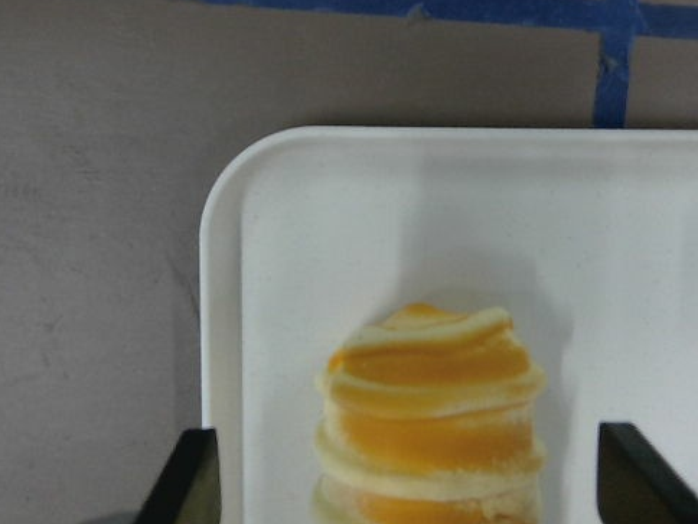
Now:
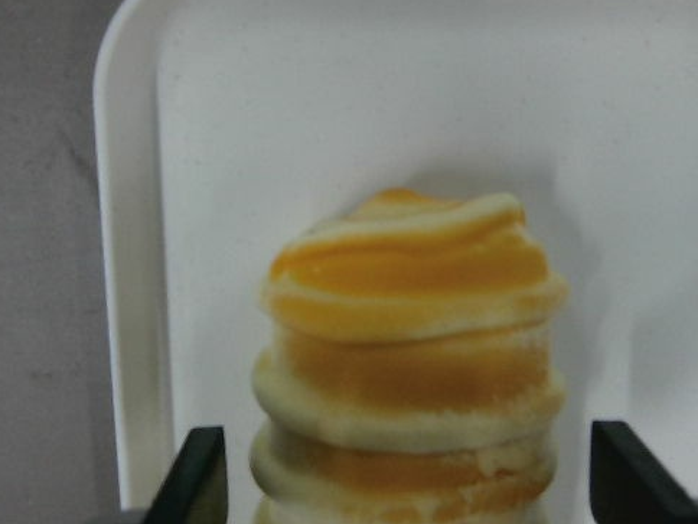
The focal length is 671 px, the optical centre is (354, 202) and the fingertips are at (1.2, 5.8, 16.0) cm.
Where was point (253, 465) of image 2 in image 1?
[312, 509]
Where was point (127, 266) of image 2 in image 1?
[216, 359]
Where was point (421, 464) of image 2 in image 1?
[440, 509]
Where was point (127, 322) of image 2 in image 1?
[215, 402]
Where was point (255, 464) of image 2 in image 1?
[314, 508]
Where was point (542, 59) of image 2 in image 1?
[524, 208]
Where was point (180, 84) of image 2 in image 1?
[259, 223]
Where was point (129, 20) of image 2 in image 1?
[227, 183]
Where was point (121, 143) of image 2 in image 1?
[216, 268]
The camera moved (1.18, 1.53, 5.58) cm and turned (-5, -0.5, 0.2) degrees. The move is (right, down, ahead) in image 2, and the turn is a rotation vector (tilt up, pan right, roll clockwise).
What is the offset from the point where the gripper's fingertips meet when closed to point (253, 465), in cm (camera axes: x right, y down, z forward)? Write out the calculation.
Match in image 1: (312, 509)
Lens distortion: small
Corrected for the turn = (312, 509) rotated by (5, 0.5, -0.2) degrees = (320, 441)
Parallax in x = 320 - 253 = 67 px
Pixels from centre = 320 - 354 = -34 px
Depth = (focal length * move right - pixels from centre * move ahead) / parallax = (671 * 1.18 - (-34) * 5.58) / 67 = (791.78 - (-189.72)) / 67 = 981.5 / 67 = 14.6 cm
Right of the camera = (x - centre x) * depth / focal length = (253 - 354) * 14.6 / 671 = -2.2 cm
Down from the camera = (y - centre y) * depth / focal length = (465 - 202) * 14.6 / 671 = 5.7 cm
Offset = (right, down, depth) - fingertips = (-2.2, 5.7, 14.6) - (1.2, 5.8, 16.0) = (-3.4, -0.1, -1.4) cm
Between the fingers? maybe
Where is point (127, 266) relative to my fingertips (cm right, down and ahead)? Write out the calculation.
Match in image 1: (216, 359)
Lens distortion: small
Corrected for the turn = (216, 359) rotated by (5, 0.5, -0.2) degrees = (225, 299)
Parallax in x = 225 - 127 = 98 px
Pixels from centre = 225 - 354 = -129 px
Depth = (focal length * move right - pixels from centre * move ahead) / parallax = (671 * 1.18 - (-129) * 5.58) / 98 = (791.78 - (-719.82)) / 98 = 1511.6 / 98 = 15.4 cm
Right of the camera = (x - centre x) * depth / focal length = (127 - 354) * 15.4 / 671 = -5.2 cm
Down from the camera = (y - centre y) * depth / focal length = (266 - 202) * 15.4 / 671 = 1.5 cm
Offset = (right, down, depth) - fingertips = (-5.2, 1.5, 15.4) - (1.2, 5.8, 16.0) = (-6.4, -4.3, -0.6) cm
Between the fingers? no
